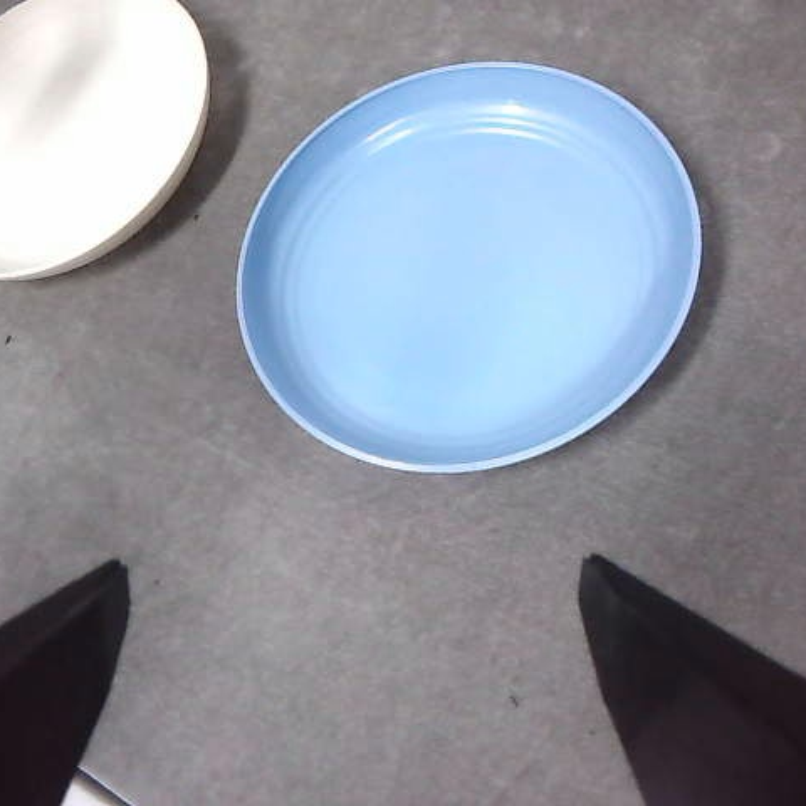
After a vertical flip of this frame, where would the white plate at (56, 133) appear: right or left? Left.
Which side edge of the image, right or left, would the white plate at (56, 133) reach if pushed sideways along the longest route out? Right.
